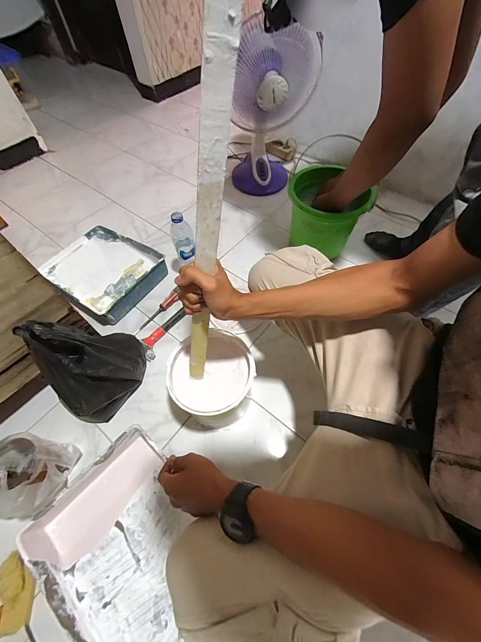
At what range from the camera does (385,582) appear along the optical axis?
0.246m

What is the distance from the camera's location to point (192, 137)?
1.473 m

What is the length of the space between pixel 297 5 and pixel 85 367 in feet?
2.805

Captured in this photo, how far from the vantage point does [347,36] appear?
32.14 inches

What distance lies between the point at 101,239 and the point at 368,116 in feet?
4.221

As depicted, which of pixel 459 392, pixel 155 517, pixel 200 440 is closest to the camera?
pixel 459 392

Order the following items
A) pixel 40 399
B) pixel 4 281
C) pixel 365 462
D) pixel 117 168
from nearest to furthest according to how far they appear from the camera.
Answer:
pixel 365 462 → pixel 4 281 → pixel 40 399 → pixel 117 168

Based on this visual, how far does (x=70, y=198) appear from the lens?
3.953ft

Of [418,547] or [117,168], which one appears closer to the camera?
[418,547]

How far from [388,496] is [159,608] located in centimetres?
48.4

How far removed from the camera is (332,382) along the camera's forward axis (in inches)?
17.43

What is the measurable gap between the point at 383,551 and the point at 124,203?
1.346m

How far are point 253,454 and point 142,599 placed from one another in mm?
325

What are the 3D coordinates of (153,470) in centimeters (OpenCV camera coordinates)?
(-20.0, 34.2, 60.4)

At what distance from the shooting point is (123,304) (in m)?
0.818

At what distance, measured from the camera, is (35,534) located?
54.8 centimetres

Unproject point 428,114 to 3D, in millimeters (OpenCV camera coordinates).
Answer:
(328, -361, 459)

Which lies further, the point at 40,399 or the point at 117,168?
the point at 117,168

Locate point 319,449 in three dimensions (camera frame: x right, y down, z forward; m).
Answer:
(0.117, 0.191, 0.390)

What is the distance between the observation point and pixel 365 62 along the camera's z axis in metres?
0.943

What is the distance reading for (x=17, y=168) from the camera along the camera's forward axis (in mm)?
1374

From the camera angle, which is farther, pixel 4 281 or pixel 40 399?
pixel 40 399
